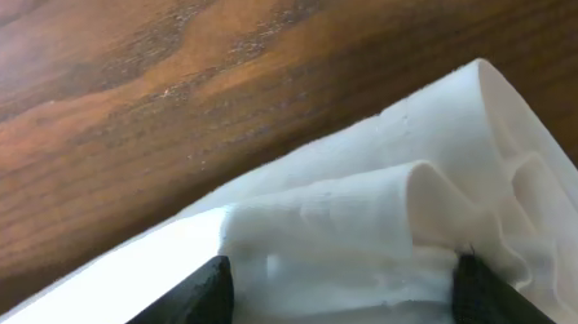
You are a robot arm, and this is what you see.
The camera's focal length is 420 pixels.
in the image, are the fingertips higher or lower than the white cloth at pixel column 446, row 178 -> In the image, the fingertips appear lower than the white cloth at pixel column 446, row 178.
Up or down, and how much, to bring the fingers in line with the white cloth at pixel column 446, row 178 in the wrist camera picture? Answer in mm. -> That's 26 millimeters up, gripper frame.
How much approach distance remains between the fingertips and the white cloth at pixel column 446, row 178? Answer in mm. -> Something like 6 millimeters.
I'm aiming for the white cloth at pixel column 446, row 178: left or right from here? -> right
